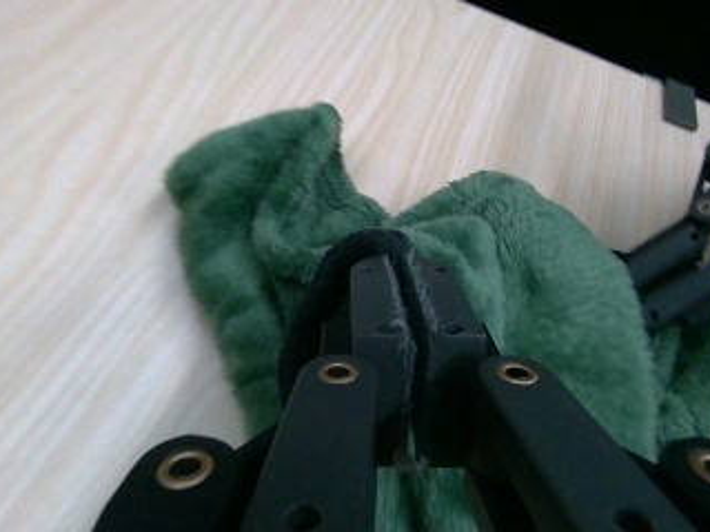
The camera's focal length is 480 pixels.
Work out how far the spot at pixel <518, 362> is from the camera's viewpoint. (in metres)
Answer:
0.075 m.
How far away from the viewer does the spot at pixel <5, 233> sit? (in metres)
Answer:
0.193 m.
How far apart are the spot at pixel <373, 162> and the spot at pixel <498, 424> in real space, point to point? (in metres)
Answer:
0.197 m.
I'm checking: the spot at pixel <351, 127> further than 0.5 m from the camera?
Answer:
No.
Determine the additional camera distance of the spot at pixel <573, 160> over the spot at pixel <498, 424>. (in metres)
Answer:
0.211 m.
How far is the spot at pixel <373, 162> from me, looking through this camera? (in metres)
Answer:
0.247 m.
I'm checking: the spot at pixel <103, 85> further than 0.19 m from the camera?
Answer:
Yes.
